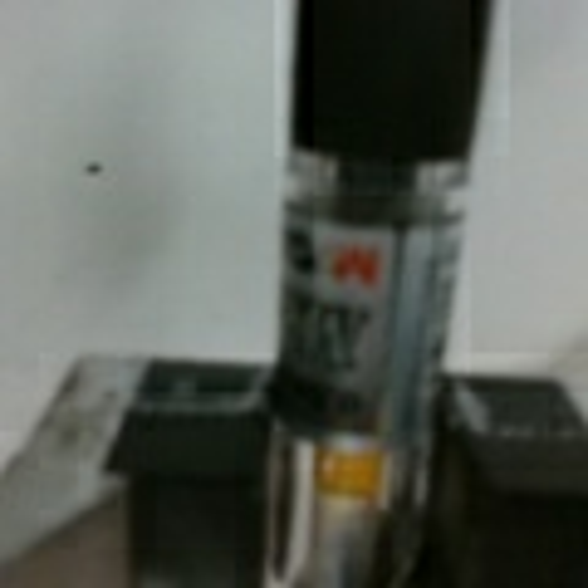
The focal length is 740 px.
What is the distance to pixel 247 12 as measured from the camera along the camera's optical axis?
0.508 ft

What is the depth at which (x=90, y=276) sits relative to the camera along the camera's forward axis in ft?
0.603

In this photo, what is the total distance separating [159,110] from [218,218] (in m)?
0.027

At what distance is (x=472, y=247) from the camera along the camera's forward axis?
0.180 meters

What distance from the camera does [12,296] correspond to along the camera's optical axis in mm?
187

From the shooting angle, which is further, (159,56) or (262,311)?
(262,311)

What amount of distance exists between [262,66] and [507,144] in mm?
57

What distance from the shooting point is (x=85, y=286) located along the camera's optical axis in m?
0.185

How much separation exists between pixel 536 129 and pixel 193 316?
9.3 cm

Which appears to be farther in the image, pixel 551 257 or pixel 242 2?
pixel 551 257

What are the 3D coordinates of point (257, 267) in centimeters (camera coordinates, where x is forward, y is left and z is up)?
(18.2, 1.5, 1.2)

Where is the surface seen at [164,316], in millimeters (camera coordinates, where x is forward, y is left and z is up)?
(189, 39, 0)

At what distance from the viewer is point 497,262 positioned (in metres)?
0.182

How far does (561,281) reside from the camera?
18.6 centimetres

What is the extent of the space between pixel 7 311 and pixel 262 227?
0.069 meters

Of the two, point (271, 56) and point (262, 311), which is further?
point (262, 311)

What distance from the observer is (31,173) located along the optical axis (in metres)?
0.172
